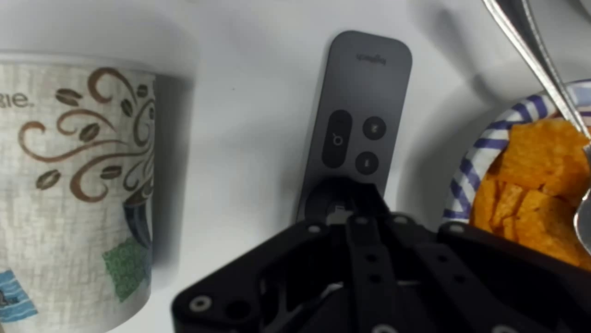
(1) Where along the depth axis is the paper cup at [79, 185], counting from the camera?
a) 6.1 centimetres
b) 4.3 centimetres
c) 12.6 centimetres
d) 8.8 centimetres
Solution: c
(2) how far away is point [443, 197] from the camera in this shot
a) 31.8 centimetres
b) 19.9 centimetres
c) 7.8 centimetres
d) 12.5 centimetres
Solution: b
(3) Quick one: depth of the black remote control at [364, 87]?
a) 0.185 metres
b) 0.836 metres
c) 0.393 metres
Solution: a
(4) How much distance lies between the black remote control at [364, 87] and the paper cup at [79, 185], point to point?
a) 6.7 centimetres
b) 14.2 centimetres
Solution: b
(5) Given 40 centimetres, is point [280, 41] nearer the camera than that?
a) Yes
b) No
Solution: a
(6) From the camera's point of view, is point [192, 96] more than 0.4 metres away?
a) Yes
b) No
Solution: b
